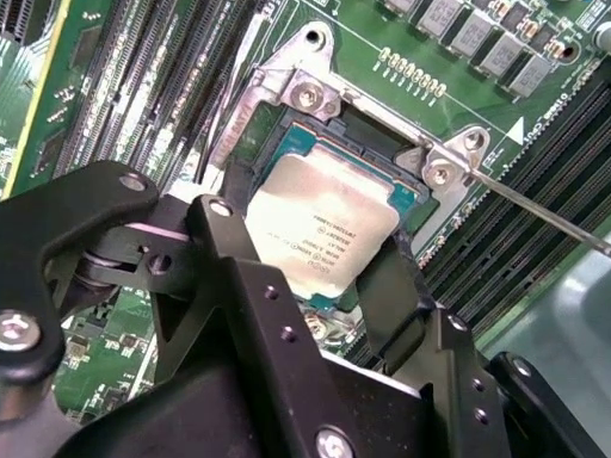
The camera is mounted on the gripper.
The depth of the surface at (542, 396) is 106 millimeters.
Behind the surface at (13, 385), at a greater camera distance, sits the surface at (154, 271), by 49 millimeters.
The front-to-back separation from the surface at (252, 379) back to the surface at (485, 291) is 102 millimeters.
The camera depth at the surface at (581, 435) is 98 millimeters.
